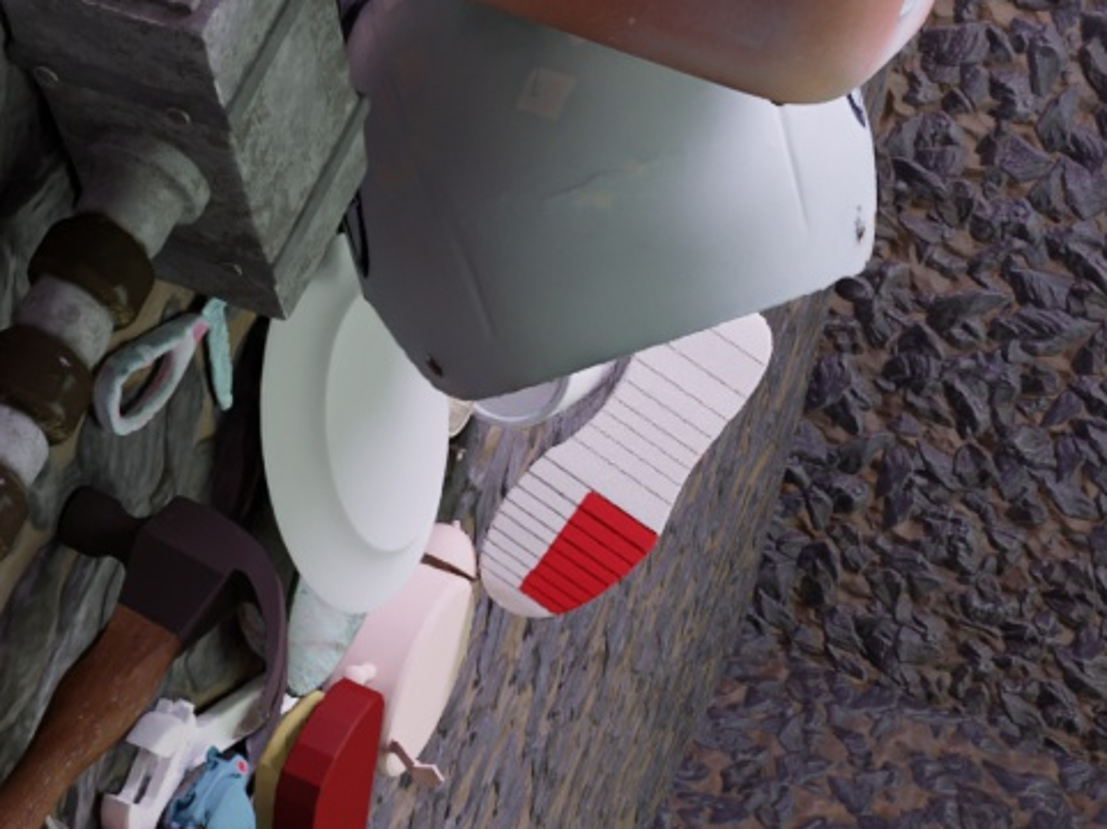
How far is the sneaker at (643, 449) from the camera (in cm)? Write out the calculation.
Edges: (768, 324), (497, 604)
Actual size across the line of sight ≈ 24.7 cm
Size in the image = √((768 - 497)² + (604 - 324)²) = 390 px
Focal length ≈ 2110 px
Distance = focal length × actual size / size in the image = 2110 × 24.7 / 390 = 133.6 cm
